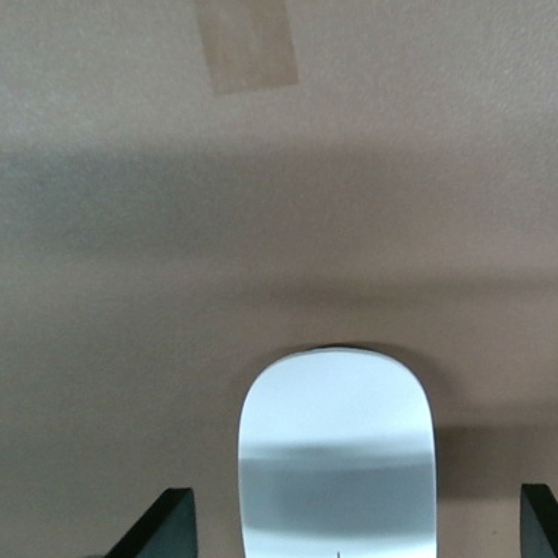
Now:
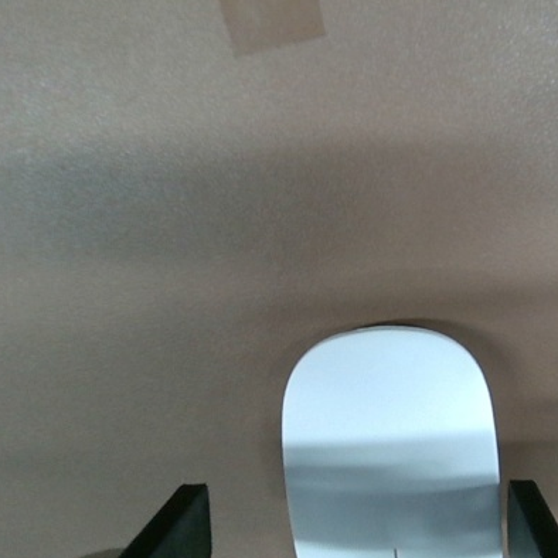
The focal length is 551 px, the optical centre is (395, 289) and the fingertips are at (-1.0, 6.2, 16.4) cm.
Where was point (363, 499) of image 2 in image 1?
[312, 498]
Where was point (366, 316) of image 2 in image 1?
[321, 336]
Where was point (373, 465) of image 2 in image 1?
[322, 468]
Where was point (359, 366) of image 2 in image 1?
[312, 382]
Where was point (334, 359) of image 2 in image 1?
[291, 375]
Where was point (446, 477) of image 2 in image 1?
[390, 478]
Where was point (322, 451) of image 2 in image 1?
[276, 453]
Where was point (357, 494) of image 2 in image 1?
[307, 494]
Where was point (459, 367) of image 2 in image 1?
[402, 384]
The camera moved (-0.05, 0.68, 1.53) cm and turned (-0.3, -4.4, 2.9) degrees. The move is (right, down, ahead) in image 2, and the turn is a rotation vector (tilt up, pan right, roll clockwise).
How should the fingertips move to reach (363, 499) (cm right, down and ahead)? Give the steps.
Match in image 1: (312, 498)
Lens distortion: small
With the camera's turn undone = (312, 498) rotated by (0.3, 4.4, -2.9) degrees = (365, 496)
Shift in y = 496 - 499 = -3 px, too small to triangulate
Estimated depth ≈ 15.3 cm
Right of the camera = (x - centre x) × depth / focal length = (363 - 395) × 15.3 / 551 = -0.9 cm
Down from the camera = (y - centre y) × depth / focal length = (499 - 289) × 15.3 / 551 = 5.8 cm
Offset = (right, down, depth) - fingertips = (-0.9, 5.8, 15.3) - (-1.0, 6.2, 16.4) = (0.1, -0.4, -1.1) cm
Between the fingers? yes
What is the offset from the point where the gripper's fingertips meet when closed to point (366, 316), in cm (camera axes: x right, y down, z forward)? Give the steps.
Match in image 1: (321, 336)
Lens distortion: small
With the camera's turn undone = (321, 336) rotated by (0.3, 4.4, -2.9) degrees = (366, 335)
Shift in y = 335 - 316 = 19 px
Pixels from centre = 335 - 289 = 46 px
Depth = (focal length × move down - pixels from centre × move ahead) / shift = (551 × 0.68 - 46 × 1.53) / 19 = (374.68 - 70.38) / 19 = 304.3 / 19 = 16.0 cm
Right of the camera = (x - centre x) × depth / focal length = (366 - 395) × 16.0 / 551 = -0.8 cm
Down from the camera = (y - centre y) × depth / focal length = (316 - 289) × 16.0 / 551 = 0.8 cm
Offset = (right, down, depth) - fingertips = (-0.8, 0.8, 16.0) - (-1.0, 6.2, 16.4) = (0.2, -5.4, -0.4) cm
Between the fingers? no
